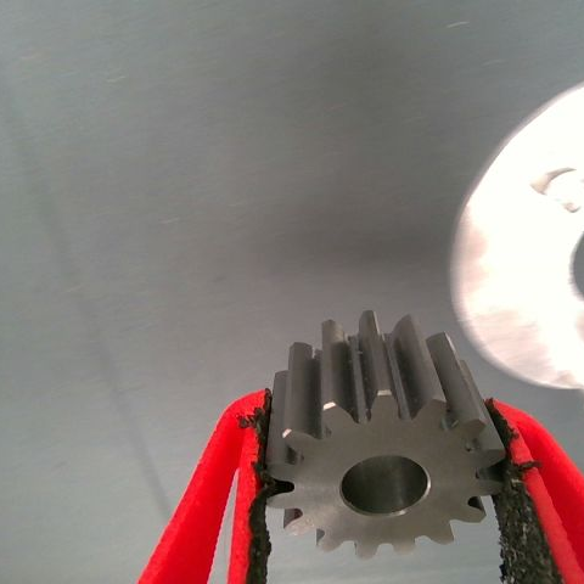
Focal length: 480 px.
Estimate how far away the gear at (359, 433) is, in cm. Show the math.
True size ≈ 4.0 cm
Edges: (270, 424), (503, 448)
Apparent size = √((503 - 270)² + (448 - 424)²) = 234 px
Distance from the camera = focal length × true size / apparent size = 480 × 4.0 / 234 = 8.2 cm
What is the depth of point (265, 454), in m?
0.080
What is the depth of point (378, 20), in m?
0.148
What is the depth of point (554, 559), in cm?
6.4
